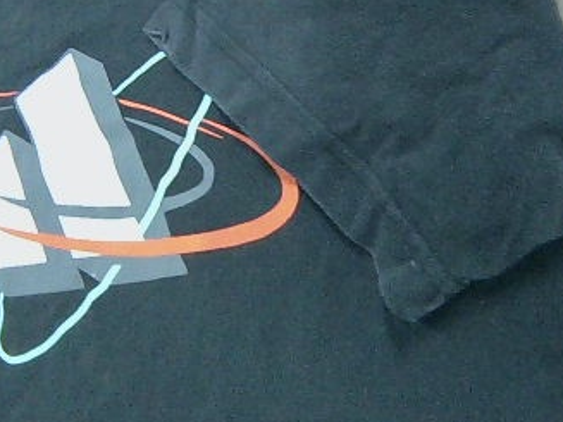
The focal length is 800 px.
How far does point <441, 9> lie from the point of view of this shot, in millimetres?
286 millimetres
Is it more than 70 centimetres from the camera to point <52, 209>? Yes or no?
no
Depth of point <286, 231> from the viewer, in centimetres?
31.4 centimetres
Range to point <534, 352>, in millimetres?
260 millimetres
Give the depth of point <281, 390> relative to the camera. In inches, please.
11.9 inches
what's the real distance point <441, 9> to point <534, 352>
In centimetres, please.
12.6 centimetres
